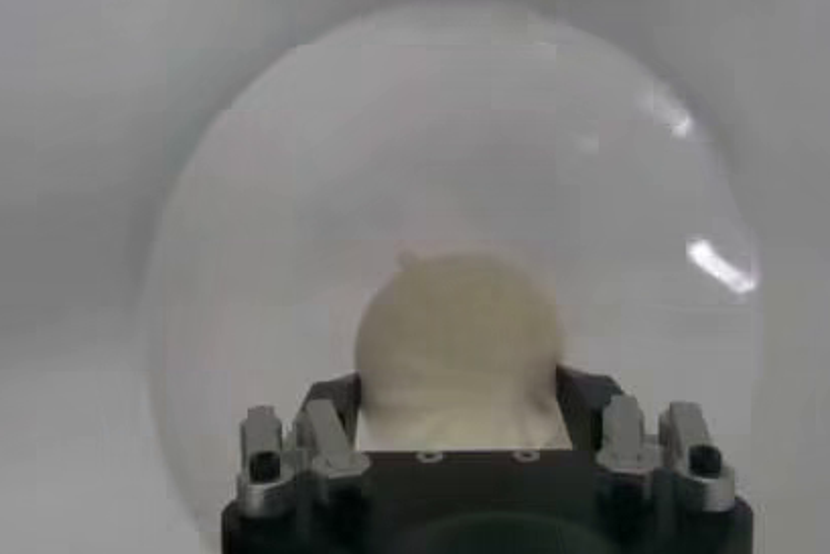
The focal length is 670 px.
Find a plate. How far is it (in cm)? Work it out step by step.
Pixel: (287, 216)
Edge pixels: (145, 290), (750, 235)
Size in the image = √((750 - 145)² + (290 - 235)²) = 607 px
Actual size ≈ 31.1 cm
Distance from the camera = focal length × actual size / size in the image = 670 × 31.1 / 607 = 34.3 cm
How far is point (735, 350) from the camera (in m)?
0.377
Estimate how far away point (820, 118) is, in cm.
39.5
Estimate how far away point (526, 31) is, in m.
0.338
